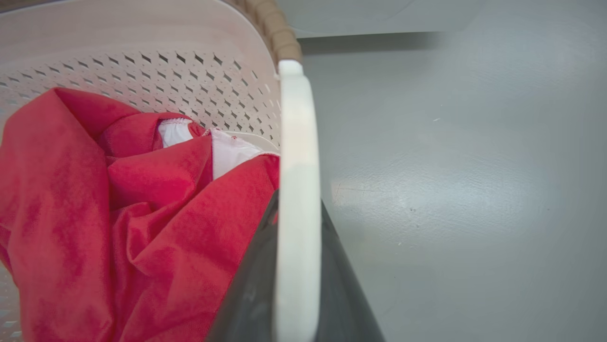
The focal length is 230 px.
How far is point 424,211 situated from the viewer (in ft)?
0.795

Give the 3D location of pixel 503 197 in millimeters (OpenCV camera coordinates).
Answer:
(199, 9, 230)

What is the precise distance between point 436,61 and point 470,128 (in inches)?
3.33

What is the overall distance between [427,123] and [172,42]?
24.5cm

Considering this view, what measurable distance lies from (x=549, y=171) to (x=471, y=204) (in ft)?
0.272

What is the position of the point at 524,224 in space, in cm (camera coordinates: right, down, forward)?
(21.6, 3.5, 22.3)

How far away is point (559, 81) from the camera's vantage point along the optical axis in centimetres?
23.0

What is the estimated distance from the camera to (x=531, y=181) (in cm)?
22.6

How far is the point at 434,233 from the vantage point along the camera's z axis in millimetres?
236

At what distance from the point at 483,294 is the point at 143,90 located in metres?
0.348

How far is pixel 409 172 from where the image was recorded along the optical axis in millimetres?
250

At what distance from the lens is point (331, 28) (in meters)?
0.216

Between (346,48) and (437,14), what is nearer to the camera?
(437,14)

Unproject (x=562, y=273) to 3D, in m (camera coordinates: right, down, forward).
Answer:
(0.243, 0.080, 0.208)

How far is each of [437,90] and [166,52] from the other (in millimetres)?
260

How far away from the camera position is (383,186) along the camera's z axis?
0.822 feet

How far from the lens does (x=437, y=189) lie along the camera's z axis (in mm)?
242

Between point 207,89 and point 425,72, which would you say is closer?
point 207,89

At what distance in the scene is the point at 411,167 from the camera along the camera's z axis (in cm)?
25.0

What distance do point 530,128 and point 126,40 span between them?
1.195 ft

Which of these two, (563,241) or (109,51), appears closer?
(109,51)
